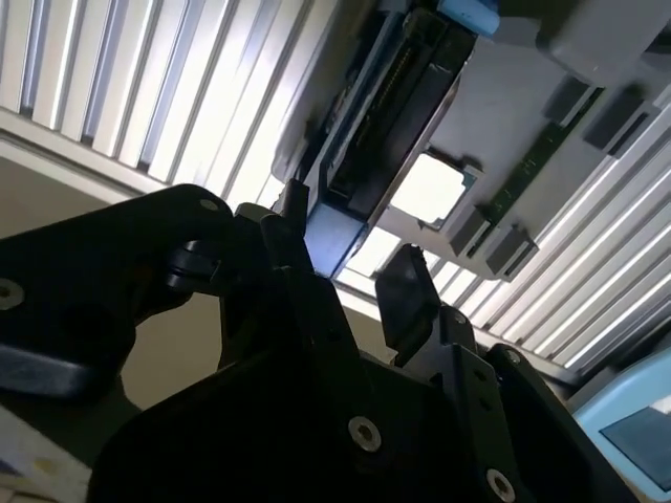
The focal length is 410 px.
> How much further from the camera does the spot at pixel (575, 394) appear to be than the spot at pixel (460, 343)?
29.7 cm
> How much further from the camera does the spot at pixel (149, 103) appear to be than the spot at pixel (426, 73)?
15.1 cm
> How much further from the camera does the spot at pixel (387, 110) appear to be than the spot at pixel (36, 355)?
7.7 cm
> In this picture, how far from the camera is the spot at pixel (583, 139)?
28.3 cm
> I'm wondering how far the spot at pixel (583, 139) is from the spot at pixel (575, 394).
25.5 cm
